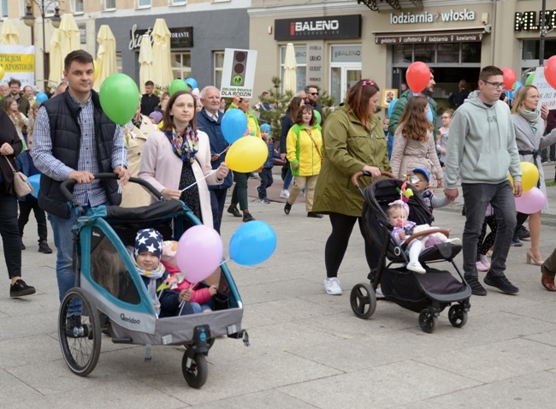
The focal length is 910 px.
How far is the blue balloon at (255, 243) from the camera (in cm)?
556.6
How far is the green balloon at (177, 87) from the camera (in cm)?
1186.7
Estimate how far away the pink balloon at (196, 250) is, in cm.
532.8
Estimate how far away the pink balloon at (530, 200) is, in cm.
946.1
